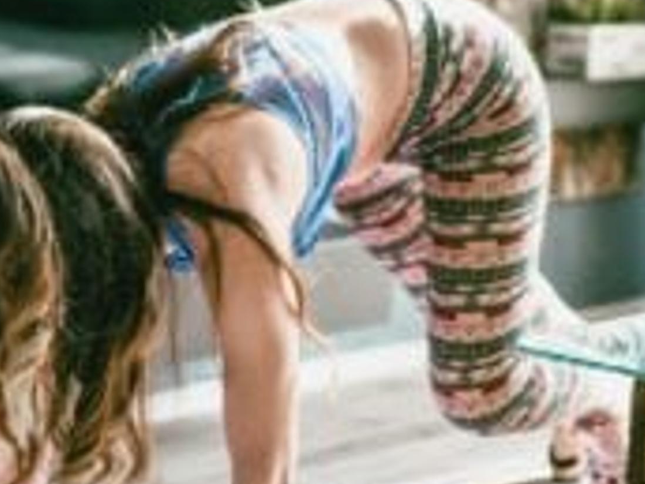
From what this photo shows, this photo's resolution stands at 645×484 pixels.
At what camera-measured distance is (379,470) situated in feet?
11.7

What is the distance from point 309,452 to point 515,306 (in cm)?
109

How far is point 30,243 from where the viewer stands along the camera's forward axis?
197 cm

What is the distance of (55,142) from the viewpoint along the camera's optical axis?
2.05m

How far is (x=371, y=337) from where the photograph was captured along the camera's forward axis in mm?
4334

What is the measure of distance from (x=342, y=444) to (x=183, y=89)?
1621mm

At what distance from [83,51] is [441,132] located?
102 cm

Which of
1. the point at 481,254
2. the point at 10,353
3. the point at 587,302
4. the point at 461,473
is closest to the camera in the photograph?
the point at 10,353

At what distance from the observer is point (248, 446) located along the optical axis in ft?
7.30

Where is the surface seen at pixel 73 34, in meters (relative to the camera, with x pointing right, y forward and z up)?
(-0.40, 3.42, 0.33)

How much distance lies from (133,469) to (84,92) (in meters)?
1.41

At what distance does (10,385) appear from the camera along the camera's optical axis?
2029 mm

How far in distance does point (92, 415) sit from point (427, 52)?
2.14 feet

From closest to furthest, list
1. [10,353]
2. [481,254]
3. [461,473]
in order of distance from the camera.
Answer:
[10,353] → [481,254] → [461,473]

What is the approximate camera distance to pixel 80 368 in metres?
2.10

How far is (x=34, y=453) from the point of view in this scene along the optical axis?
2095mm

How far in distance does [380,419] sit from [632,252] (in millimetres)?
1225

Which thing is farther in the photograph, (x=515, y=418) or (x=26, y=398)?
(x=515, y=418)

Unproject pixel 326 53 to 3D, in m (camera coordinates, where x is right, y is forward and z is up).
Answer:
(0.00, 2.35, 0.21)

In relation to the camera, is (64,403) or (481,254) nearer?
(64,403)

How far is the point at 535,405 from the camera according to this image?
8.94ft

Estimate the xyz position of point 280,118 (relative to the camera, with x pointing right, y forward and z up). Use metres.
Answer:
(-0.04, 2.22, 0.13)

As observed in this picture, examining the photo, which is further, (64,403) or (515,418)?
(515,418)
